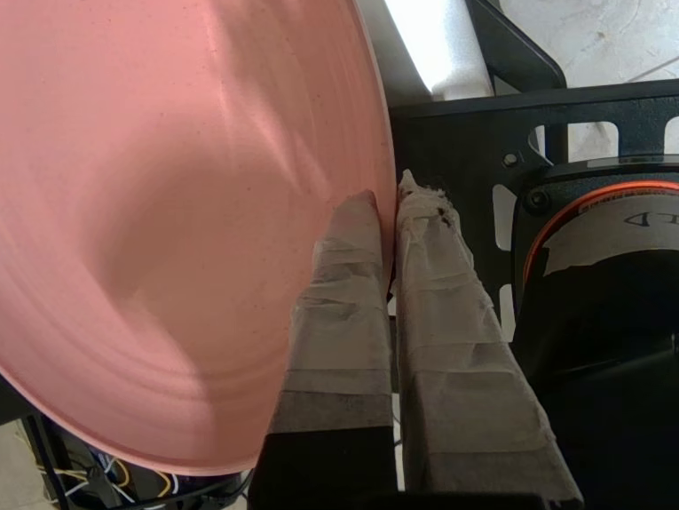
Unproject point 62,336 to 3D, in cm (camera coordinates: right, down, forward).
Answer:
(-10.0, 2.9, 20.6)

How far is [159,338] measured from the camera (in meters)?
0.20

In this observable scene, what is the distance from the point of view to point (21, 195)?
200mm

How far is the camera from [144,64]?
17.6 cm

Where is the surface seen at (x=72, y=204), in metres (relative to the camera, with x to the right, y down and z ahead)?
(-0.095, -0.018, 0.201)

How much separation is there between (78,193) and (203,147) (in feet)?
0.18

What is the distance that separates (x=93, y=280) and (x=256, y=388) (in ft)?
0.24

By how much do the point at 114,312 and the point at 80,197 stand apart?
0.04 meters

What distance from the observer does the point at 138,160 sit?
7.54 inches

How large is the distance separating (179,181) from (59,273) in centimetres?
6.0

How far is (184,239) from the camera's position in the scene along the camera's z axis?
0.20 m

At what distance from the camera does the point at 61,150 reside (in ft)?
0.64

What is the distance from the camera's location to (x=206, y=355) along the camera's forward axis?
19.9 cm

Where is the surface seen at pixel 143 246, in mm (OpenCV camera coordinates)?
(-69, -3, 200)

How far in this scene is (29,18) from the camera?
17.7 centimetres

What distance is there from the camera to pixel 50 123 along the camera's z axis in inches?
7.57

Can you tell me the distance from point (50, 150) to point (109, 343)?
7.1cm
